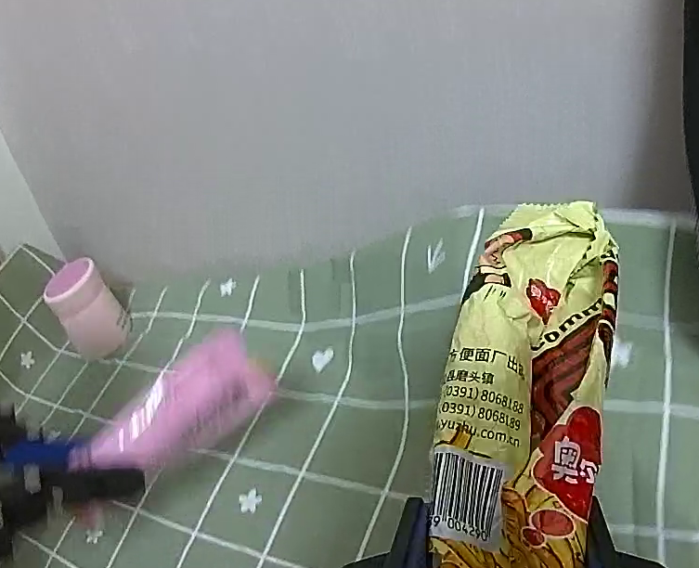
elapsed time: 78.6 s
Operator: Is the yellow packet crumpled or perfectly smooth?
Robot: Crumpled
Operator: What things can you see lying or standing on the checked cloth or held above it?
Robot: Yellow food packet, pink tube-like item, pink container
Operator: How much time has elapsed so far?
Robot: 78.6 s
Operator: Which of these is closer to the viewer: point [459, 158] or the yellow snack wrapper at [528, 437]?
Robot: The yellow snack wrapper at [528, 437].
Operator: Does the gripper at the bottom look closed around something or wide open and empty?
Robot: Closed around a packet
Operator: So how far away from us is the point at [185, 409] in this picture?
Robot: 0.232 metres from the camera.
